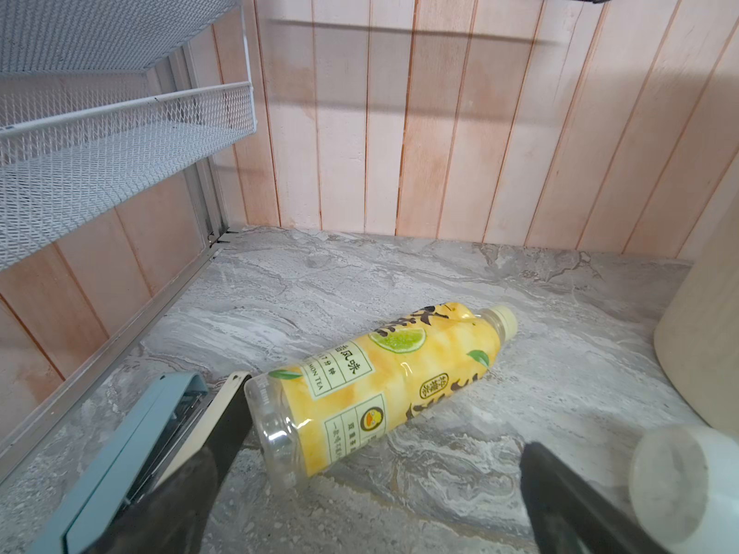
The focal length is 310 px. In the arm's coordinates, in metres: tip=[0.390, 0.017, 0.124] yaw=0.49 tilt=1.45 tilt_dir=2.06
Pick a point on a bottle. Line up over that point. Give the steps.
Bottle: pixel (329, 402)
Going straight down, the gripper lands: below the picture
Error right in the picture ≈ -0.019 m
Error up in the picture ≈ 0.059 m
Picture right, in the arm's axes = (cos(yaw), sin(yaw)) = (cos(0.49), sin(0.49)) = (0.882, 0.471)
Picture up, in the arm's axes = (-sin(yaw), cos(yaw)) = (-0.471, 0.882)
Move = error right × picture right + error up × picture up = -0.019 × (0.882, 0.471) + 0.059 × (-0.471, 0.882) = (-0.045, 0.043) m
Target = tip + move = (0.390, 0.017) + (-0.045, 0.043) = (0.345, 0.060) m
Length of the move = √((-0.045)² + 0.043²) = 0.062 m
Lined up already (within 0.02 m)? 0.062 ≥ 0.02, so no
